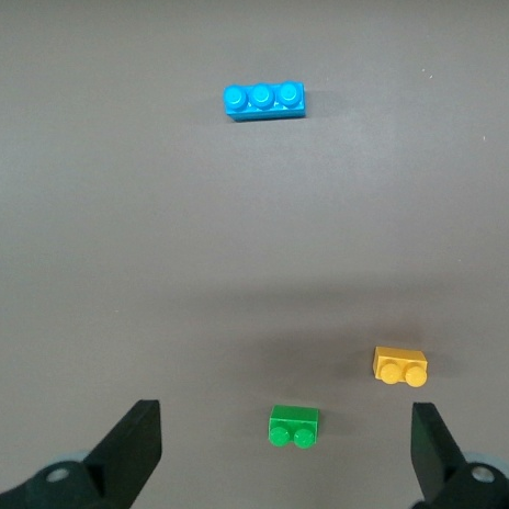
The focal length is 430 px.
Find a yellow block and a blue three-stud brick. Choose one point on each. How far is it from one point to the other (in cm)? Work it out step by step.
Yellow block: at (395, 365), depth ≈ 52.5 cm
Blue three-stud brick: at (263, 100), depth ≈ 47.9 cm
Gap across the image ≈ 35.0 cm
Depth gap = 52.5 - 47.9 = 4.6 cm
Distance = √(gap across the image² + depth gap²) = √(35.0² + 4.6²) = 35.3 cm
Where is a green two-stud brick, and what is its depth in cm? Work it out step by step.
Position in the image: (293, 423)
Opposite edges: (269, 424), (317, 428)
Size in pixels = √((317 - 269)² + (428 - 424)²) = 48 px
Real size ≈ 6.3 cm
Distance = focal length · real size / size in pixels = 430 · 6.3 / 48 = 56.4 cm
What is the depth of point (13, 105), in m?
0.538
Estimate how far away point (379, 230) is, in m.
0.550
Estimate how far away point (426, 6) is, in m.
0.511
